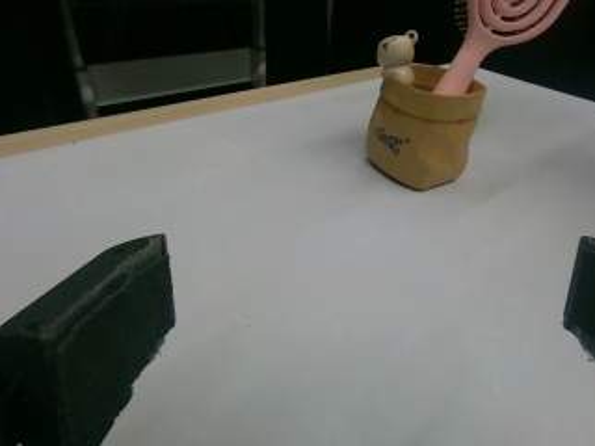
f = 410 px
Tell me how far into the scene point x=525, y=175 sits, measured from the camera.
34.6cm from the camera.

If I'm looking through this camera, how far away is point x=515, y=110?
Roughly 48.4cm from the viewpoint.

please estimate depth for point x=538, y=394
Depth: 17.6cm.

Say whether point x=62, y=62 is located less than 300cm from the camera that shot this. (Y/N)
Y.

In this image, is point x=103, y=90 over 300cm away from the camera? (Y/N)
N.

